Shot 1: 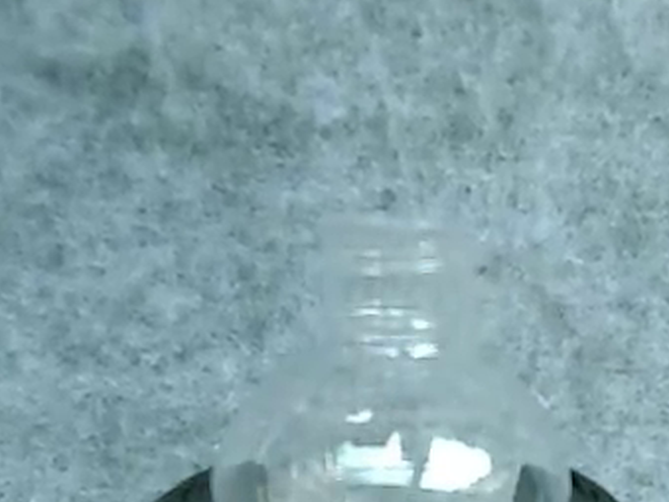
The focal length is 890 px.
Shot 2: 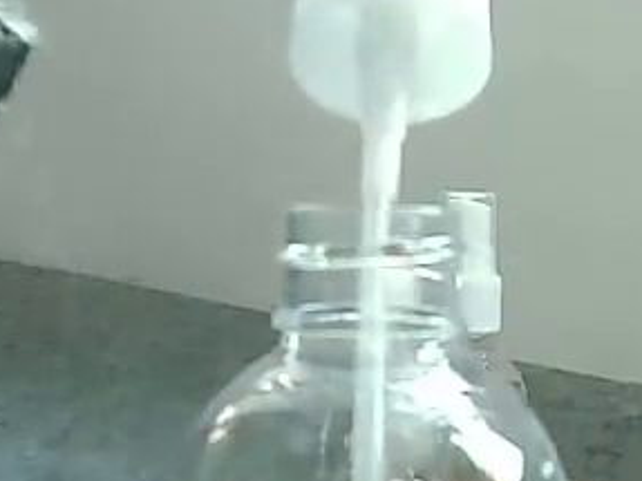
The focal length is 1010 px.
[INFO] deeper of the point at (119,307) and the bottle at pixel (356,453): the point at (119,307)
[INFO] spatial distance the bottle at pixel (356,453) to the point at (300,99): 0.438 m
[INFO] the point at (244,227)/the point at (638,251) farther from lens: the point at (244,227)
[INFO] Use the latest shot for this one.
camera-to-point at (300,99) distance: 0.521 m
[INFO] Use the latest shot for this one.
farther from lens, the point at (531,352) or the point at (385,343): the point at (531,352)
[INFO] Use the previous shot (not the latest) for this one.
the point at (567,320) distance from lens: 0.150 m
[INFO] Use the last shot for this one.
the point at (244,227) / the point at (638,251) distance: 0.217 m
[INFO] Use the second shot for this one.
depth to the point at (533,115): 0.464 m
